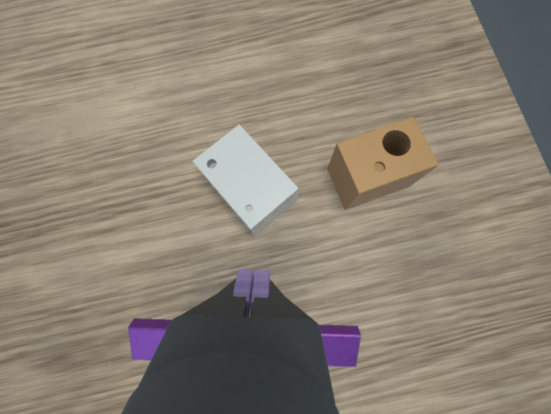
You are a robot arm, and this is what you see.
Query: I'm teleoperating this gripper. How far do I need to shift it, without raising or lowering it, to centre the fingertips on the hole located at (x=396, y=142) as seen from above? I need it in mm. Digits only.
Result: 143
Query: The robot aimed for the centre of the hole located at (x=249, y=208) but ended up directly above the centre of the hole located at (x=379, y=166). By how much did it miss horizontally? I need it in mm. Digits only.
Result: 103
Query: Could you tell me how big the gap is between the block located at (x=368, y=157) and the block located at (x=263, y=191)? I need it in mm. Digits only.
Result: 38
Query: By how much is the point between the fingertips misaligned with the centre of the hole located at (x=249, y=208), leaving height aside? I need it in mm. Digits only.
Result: 54
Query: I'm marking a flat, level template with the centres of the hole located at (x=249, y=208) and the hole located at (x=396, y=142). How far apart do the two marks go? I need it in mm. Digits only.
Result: 123
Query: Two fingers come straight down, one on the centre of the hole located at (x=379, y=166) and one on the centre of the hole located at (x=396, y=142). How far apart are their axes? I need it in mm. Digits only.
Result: 24
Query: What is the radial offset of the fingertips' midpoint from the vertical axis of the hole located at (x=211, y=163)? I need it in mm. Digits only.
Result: 101
